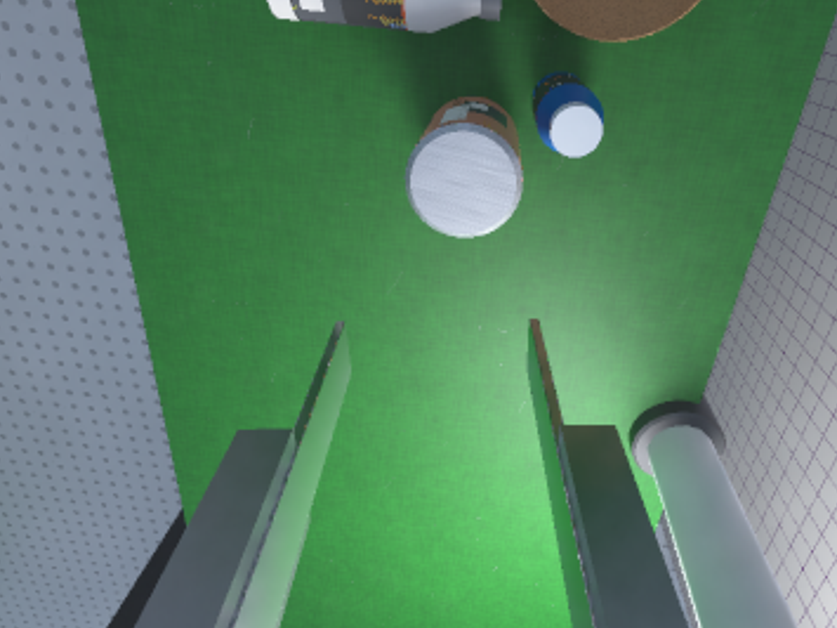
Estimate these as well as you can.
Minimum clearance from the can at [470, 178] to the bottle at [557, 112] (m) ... 0.016
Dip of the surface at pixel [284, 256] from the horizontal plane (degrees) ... 0
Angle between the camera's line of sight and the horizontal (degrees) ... 58
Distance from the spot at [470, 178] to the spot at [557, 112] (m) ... 0.065
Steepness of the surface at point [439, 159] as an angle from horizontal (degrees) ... 0
